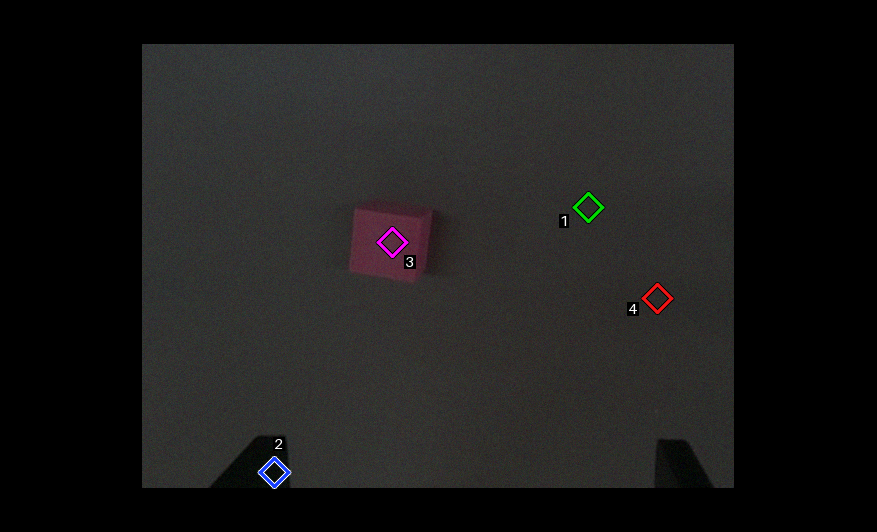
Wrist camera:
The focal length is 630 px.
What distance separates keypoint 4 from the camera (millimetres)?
603 millimetres.
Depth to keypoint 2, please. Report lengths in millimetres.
153 millimetres.
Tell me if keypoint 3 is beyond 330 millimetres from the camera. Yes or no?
Yes.
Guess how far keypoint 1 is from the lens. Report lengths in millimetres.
590 millimetres.
